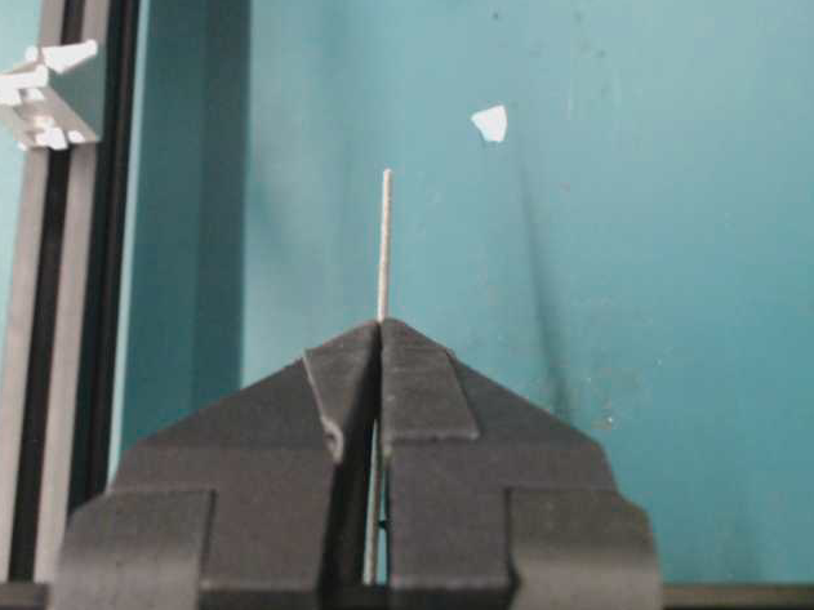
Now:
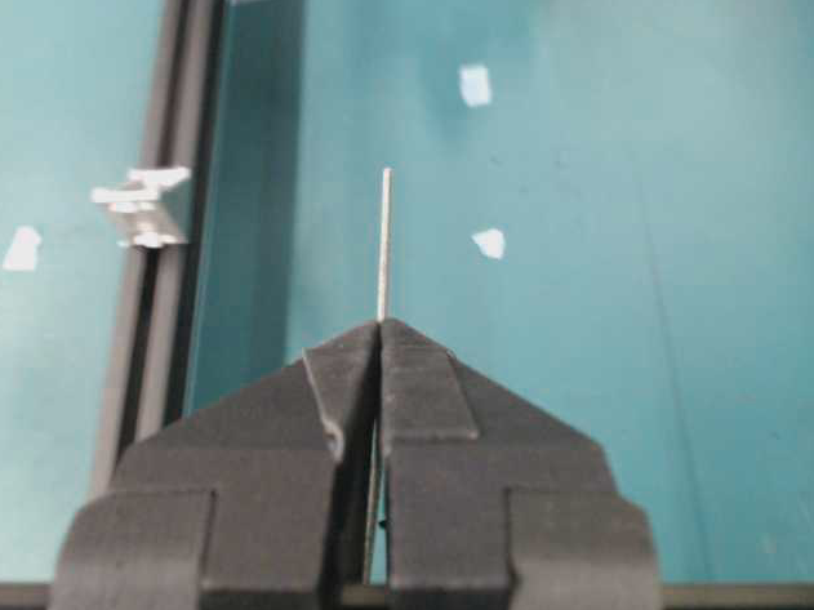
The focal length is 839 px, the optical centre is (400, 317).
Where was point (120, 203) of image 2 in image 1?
[4, 91]
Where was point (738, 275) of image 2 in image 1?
[808, 157]
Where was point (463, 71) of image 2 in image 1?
out of view
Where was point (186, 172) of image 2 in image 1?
[96, 46]
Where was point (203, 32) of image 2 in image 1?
out of view
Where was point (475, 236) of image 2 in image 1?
[475, 118]
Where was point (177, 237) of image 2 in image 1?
[85, 134]
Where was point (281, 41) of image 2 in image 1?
out of view
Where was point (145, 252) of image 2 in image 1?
[48, 154]
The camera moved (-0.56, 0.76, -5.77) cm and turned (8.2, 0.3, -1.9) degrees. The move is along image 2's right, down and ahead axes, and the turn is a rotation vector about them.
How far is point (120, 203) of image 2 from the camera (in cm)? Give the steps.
Same point in image 1: (4, 91)
Lens distortion: small
Without the rotation = (4, 91) rotated by (-8.2, -0.3, 1.9) degrees = (16, 203)
Shift in x = 16 − 120 = -104 px
Pixels from centre = 16 − 400 = -384 px
Depth = (focal length × move right − pixels from centre × move ahead) ÷ shift = (839 × (-0.56) − (-384) × (-5.77)) ÷ (-104) = (-469.84 − 2215.68) ÷ (-104) = -2685.52 ÷ (-104) = 25.8 cm
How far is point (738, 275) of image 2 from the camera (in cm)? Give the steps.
Same point in image 1: (808, 157)
Lens distortion: small
Without the rotation = (808, 157) rotated by (-8.2, -0.3, 1.9) degrees = (799, 292)
Shift in x = 799 − 738 = 61 px
Pixels from centre = 799 − 400 = 399 px
Depth = (focal length × move right − pixels from centre × move ahead) ÷ shift = (839 × (-0.56) − 399 × (-5.77)) ÷ 61 = (-469.84 − (-2302.23)) ÷ 61 = 1832.39 ÷ 61 = 30.0 cm
